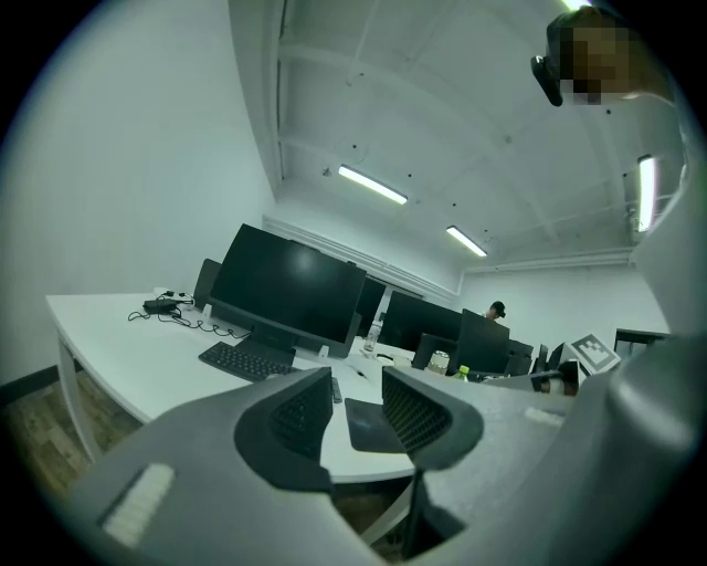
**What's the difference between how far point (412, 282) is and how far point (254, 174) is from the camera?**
That's about 5.1 feet.

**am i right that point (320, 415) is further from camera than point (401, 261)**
no

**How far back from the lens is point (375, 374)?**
It's about 2.1 feet away.

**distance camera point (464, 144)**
About 5.3 feet.

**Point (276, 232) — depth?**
Somewhere near 10.1 feet.

